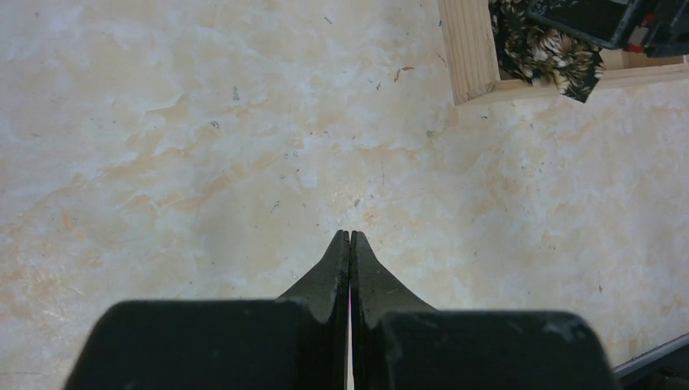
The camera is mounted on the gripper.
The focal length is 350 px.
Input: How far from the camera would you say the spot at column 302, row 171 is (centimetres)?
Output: 25.7 cm.
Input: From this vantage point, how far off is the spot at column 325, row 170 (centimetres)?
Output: 26.2 cm.
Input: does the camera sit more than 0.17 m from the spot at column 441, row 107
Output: Yes.
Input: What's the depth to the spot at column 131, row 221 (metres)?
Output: 0.221 m.
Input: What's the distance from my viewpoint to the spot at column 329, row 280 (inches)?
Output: 3.8 in.
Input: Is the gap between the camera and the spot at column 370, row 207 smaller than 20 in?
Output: Yes.
